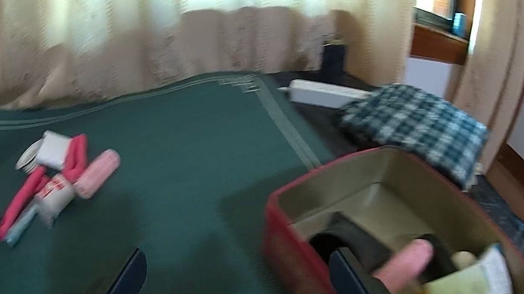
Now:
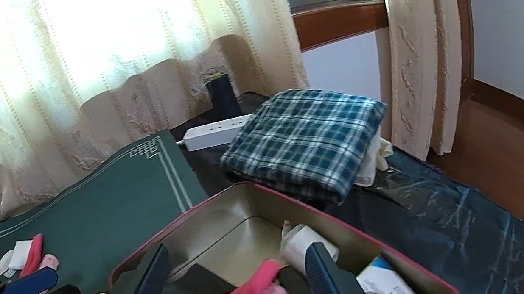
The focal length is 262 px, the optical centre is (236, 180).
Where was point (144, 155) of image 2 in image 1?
[237, 88]
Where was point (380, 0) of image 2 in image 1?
[465, 40]
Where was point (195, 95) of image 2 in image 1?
[298, 51]
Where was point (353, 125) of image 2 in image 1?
[472, 138]
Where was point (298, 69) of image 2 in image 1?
[400, 69]
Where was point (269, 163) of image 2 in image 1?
[404, 140]
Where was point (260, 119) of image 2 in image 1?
[384, 98]
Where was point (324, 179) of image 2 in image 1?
[453, 172]
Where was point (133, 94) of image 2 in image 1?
[241, 24]
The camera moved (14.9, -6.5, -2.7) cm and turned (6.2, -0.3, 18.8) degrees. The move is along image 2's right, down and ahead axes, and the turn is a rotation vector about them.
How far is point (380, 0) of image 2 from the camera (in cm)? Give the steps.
Match in image 1: (465, 40)
Lens distortion: too large to triangulate
Depth ≈ 71.3 cm
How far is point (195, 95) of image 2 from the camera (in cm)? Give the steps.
Match in image 1: (298, 51)
Lens distortion: too large to triangulate
Depth ≈ 59.5 cm
